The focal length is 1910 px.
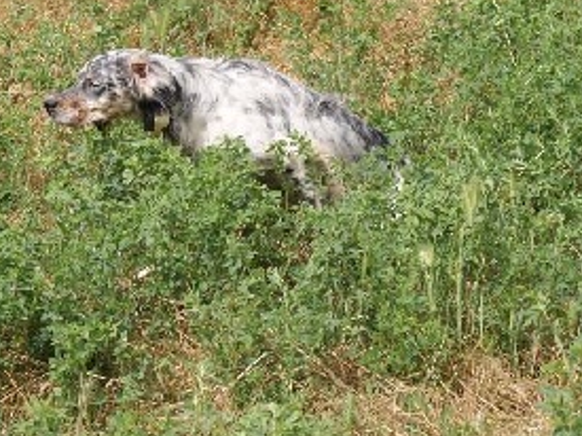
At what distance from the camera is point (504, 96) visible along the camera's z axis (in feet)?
25.5

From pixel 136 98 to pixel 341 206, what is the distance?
3.87ft

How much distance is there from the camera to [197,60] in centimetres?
800

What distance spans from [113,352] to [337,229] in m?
0.89

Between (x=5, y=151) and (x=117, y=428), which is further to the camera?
(x=5, y=151)

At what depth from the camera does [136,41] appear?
955 cm

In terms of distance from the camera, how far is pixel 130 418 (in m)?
5.61

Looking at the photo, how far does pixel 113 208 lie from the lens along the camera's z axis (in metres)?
6.92

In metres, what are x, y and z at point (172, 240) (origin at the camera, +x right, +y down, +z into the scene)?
(-0.42, 0.08, 6.86)

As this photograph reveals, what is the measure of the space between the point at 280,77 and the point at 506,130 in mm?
987

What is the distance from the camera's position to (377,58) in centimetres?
919

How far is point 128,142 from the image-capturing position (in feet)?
23.8

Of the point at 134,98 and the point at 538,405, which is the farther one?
the point at 134,98

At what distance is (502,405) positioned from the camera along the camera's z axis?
6333mm

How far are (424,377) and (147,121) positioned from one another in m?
1.83

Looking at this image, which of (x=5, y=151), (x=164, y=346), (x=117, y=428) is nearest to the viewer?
(x=117, y=428)

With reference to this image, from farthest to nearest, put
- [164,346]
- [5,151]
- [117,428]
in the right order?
[5,151], [164,346], [117,428]

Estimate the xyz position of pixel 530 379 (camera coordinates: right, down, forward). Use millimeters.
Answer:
(797, 539, 6403)

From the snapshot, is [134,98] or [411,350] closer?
[411,350]

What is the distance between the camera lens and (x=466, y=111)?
810 centimetres

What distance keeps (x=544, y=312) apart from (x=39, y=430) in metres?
1.76

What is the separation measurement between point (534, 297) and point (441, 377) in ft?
1.38

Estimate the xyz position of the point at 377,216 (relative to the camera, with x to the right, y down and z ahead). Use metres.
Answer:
(0.31, 0.00, 6.80)
